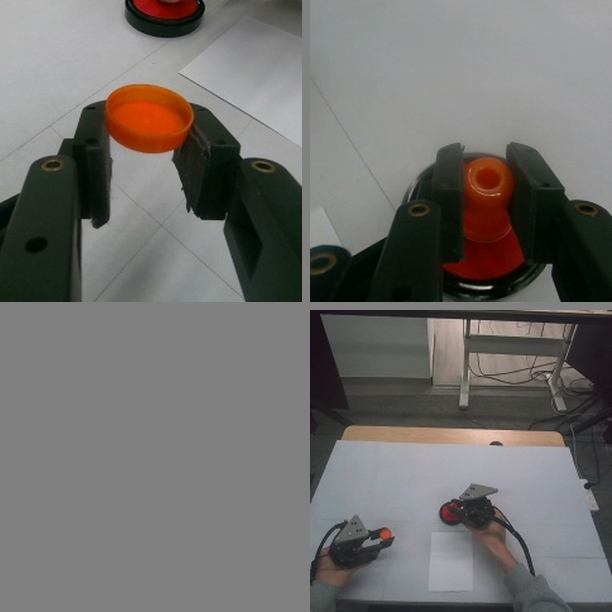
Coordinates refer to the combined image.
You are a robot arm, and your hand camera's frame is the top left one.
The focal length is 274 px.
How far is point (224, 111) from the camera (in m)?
0.187
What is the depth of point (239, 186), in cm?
7.7
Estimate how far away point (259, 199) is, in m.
0.066
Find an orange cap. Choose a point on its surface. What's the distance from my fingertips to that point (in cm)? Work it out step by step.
Where the fingertips would meet: at (136, 139), depth ≈ 10.8 cm
Orange cap: at (149, 117), depth ≈ 10.2 cm
Forward = object depth - fingertip depth = 10.2 - 10.8 = -0.6 cm
Right of the fingertips ≈ 0.4 cm
Down from the fingertips ≈ -0.8 cm
Straight-line distance = sqrt(forward^2 + right^2 + down^2) = sqrt((-0.6)^2 + 0.4^2 + (-0.8)^2) = 1.1 cm
